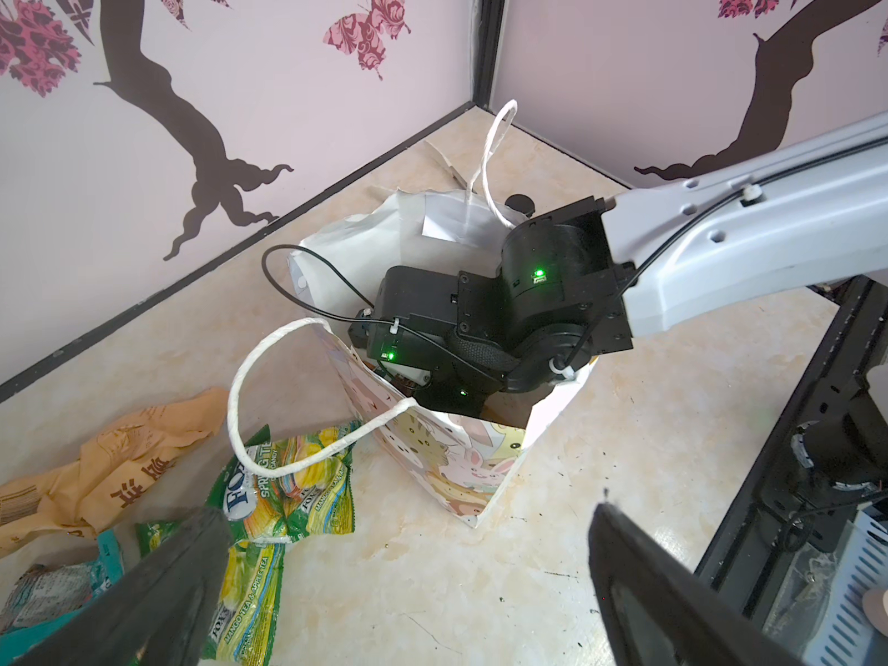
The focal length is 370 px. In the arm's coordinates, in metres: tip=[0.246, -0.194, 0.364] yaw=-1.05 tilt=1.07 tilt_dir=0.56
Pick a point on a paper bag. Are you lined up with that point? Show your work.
Paper bag: at (446, 461)
Going straight down, the gripper lands at: (420, 578)
Gap right in the image ≈ 0.023 m
Gap up in the image ≈ 0.060 m
Image right, in the arm's axes = (cos(yaw), sin(yaw)) = (cos(-1.05), sin(-1.05)) = (0.498, -0.867)
Image up, in the arm's axes = (-sin(yaw), cos(yaw)) = (0.867, 0.498)
Move = gap right * image right + gap up * image up = 0.023 * (0.498, -0.867) + 0.060 * (0.867, 0.498) = (0.063, 0.010) m
Target = tip + move = (0.246, -0.194) + (0.063, 0.010) = (0.309, -0.184) m
Length of the move = sqrt(0.063^2 + 0.010^2) = 0.064 m
Lined up (within 0.02 m)? 0.064 >= 0.02, so no
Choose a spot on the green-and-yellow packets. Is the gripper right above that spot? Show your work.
Green-and-yellow packets: at (291, 501)
Going straight down, the gripper lands at: (420, 578)
Gap right in the image ≈ -0.134 m
Gap up in the image ≈ 0.064 m
Image right, in the arm's axes = (cos(yaw), sin(yaw)) = (cos(-1.05), sin(-1.05)) = (0.498, -0.867)
Image up, in the arm's axes = (-sin(yaw), cos(yaw)) = (0.867, 0.498)
Move = gap right * image right + gap up * image up = -0.134 * (0.498, -0.867) + 0.064 * (0.867, 0.498) = (-0.011, 0.148) m
Target = tip + move = (0.246, -0.194) + (-0.011, 0.148) = (0.235, -0.046) m
Length of the move = sqrt((-0.011)^2 + 0.148^2) = 0.148 m
Lined up (within 0.02 m)? 0.148 >= 0.02, so no
